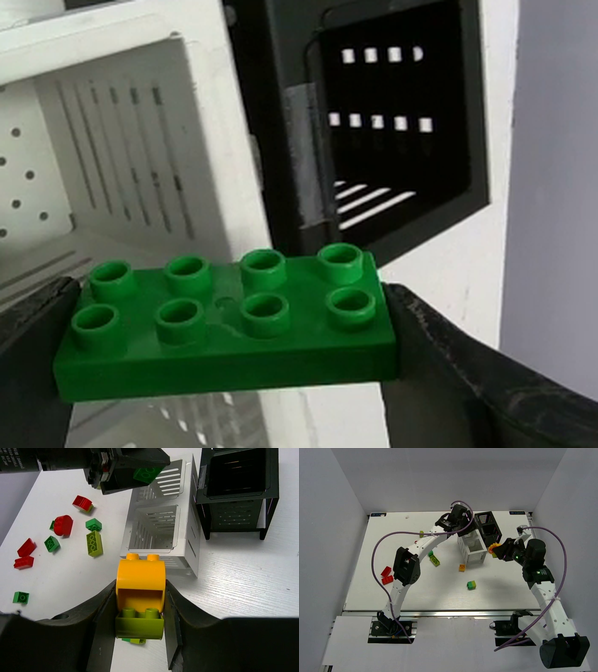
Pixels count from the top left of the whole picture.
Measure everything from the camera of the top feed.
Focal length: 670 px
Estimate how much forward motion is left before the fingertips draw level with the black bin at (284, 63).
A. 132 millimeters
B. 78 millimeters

B.

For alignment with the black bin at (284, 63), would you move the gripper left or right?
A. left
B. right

B.

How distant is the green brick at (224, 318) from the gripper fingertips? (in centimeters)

1.8 centimeters.

